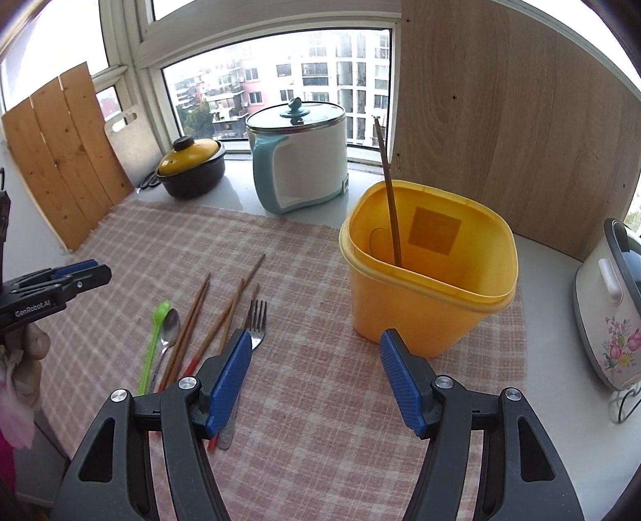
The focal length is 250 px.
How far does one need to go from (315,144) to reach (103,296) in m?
0.45

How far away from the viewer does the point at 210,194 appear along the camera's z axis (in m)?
0.49

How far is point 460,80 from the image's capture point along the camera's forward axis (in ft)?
0.86

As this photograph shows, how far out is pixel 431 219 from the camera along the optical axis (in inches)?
9.22

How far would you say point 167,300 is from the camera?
12.37 inches

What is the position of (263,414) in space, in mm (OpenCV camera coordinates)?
(-58, 157, 217)

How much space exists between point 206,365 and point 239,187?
0.47 m

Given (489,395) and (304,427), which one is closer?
(489,395)

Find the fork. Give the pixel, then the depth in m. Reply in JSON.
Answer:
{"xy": [257, 319], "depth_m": 0.291}

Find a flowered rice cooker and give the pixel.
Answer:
(614, 306)

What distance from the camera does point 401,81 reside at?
0.30m

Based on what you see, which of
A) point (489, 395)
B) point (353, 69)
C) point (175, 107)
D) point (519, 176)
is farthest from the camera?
point (175, 107)

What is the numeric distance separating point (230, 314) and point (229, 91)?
566 millimetres

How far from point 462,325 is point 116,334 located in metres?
0.44

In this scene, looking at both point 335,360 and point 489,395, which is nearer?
point 489,395

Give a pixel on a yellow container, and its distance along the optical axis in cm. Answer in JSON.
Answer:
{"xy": [428, 297], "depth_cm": 15.5}

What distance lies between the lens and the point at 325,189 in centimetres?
40.9

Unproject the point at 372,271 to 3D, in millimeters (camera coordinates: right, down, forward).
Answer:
(34, 7, 163)

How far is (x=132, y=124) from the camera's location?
486mm

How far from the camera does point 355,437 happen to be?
19.9cm
